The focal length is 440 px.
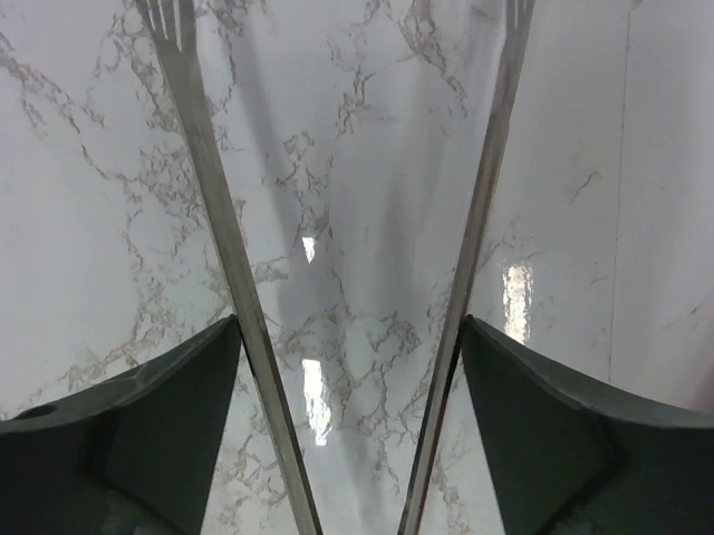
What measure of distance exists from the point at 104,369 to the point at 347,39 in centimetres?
17.7

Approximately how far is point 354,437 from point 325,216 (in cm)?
9.4

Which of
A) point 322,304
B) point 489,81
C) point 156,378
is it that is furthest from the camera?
point 322,304

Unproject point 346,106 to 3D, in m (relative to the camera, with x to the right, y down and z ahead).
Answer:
(-0.003, -0.062, 0.167)

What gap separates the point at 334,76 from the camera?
6.54 inches

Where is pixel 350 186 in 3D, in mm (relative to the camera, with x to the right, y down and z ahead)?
(-2, -32, 171)

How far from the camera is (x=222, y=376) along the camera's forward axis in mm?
132

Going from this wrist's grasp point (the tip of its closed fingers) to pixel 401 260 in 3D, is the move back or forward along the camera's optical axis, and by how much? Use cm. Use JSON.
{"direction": "forward", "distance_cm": 2.3}

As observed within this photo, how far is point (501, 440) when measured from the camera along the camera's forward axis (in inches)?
4.45

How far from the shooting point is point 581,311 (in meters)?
0.166

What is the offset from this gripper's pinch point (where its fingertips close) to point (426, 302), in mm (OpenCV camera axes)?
(30, -7, 24)

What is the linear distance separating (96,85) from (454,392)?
195 millimetres

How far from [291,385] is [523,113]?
0.141m

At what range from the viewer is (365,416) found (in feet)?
0.602

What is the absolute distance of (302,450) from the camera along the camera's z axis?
0.622 ft

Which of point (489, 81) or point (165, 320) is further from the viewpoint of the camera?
point (165, 320)

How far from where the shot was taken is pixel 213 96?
17.3 centimetres

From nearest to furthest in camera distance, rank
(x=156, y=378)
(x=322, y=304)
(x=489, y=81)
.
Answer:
(x=156, y=378), (x=489, y=81), (x=322, y=304)

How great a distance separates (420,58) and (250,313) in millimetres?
121

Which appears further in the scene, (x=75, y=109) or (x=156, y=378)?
(x=75, y=109)

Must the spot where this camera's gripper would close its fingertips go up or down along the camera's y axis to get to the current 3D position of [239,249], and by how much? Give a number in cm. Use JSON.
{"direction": "up", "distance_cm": 2.9}

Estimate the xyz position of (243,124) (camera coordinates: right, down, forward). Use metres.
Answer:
(-0.044, -0.058, 0.173)

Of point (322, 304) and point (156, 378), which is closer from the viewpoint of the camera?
point (156, 378)

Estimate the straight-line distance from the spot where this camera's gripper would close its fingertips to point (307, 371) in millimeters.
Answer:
46

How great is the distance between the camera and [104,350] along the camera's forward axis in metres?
0.196

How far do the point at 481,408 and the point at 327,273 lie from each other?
0.078 m

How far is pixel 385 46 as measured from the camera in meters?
0.162
